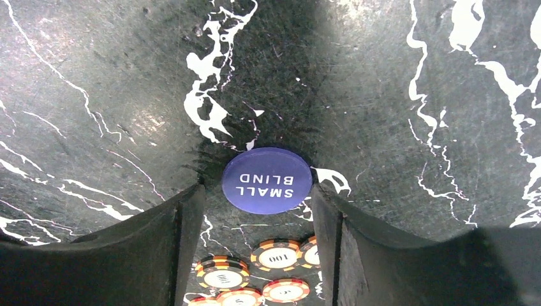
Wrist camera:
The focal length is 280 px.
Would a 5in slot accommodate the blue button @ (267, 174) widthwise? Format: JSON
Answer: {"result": true}
